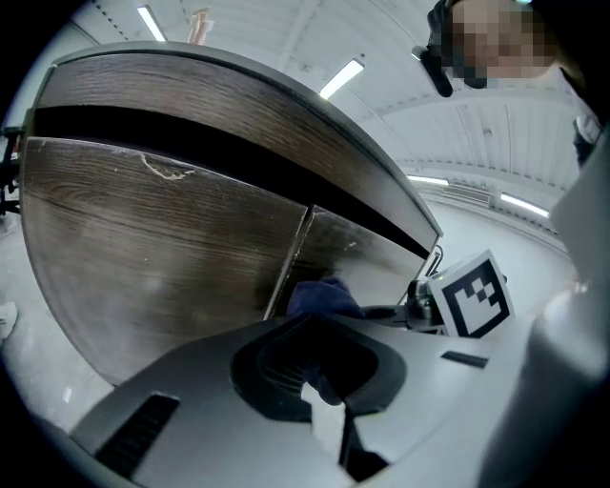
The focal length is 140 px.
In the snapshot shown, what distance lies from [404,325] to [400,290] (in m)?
0.27

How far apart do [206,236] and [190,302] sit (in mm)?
78

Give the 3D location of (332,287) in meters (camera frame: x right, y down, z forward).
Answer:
(0.027, 0.047, 0.149)

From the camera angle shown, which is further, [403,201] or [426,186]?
[426,186]

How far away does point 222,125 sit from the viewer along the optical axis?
0.251 feet

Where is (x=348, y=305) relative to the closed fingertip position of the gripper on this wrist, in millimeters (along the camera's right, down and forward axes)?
(34, 11, 29)

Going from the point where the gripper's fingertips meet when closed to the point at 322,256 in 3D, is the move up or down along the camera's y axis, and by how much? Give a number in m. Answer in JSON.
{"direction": "up", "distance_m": 0.038}

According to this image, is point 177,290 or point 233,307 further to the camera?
point 233,307

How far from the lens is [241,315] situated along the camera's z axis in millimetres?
154

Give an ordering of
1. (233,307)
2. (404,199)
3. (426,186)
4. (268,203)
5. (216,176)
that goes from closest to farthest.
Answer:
(216,176) → (268,203) → (233,307) → (404,199) → (426,186)

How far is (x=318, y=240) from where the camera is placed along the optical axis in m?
0.16

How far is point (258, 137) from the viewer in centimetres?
9.0

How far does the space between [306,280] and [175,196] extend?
6.09 inches

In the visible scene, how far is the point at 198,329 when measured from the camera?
136 mm

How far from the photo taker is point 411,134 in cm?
211.7

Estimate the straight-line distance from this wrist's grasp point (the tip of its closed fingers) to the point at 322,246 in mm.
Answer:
72

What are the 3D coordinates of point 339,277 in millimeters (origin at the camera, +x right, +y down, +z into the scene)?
(45, 48, 195)

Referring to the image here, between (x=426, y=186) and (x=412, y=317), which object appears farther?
(x=426, y=186)

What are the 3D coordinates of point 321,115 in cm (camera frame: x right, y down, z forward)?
(1.2, -10.9, 9.9)

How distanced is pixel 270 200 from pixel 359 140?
106 millimetres

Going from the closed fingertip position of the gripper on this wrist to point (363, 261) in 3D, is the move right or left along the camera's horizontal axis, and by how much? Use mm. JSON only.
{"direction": "right", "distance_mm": 75}

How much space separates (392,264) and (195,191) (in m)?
0.30

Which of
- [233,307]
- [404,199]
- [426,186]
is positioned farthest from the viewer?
[426,186]

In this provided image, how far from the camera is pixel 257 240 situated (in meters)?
0.13

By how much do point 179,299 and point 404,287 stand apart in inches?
17.30

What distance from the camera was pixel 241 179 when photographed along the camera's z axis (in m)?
0.10

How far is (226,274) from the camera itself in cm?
12.7
